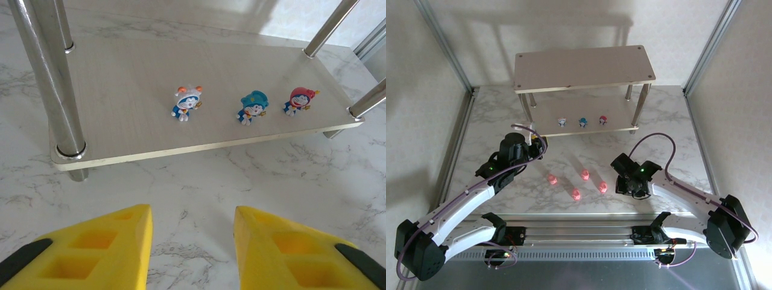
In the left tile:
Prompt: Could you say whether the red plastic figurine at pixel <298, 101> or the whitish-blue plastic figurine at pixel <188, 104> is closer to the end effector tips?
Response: The whitish-blue plastic figurine.

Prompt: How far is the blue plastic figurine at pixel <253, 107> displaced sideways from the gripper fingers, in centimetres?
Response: Right by 7.4 cm.

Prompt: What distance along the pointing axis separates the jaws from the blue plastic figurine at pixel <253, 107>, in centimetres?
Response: About 22.0 cm.

